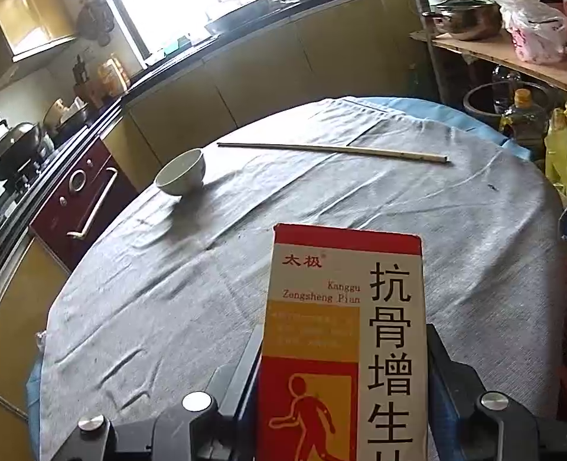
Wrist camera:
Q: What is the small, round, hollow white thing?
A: A bowl
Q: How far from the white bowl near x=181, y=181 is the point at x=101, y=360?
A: Just about 35.1 cm.
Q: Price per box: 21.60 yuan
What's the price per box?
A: 21.60 yuan
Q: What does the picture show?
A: A gripper holds a box with Chinese writing above a cloth-covered table in a kitchen, with a bowl and a thin stick lying on the cloth.
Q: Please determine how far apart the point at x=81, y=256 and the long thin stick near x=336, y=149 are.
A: Looks like 77.6 cm.
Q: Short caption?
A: Medicine box held over a kitchen table
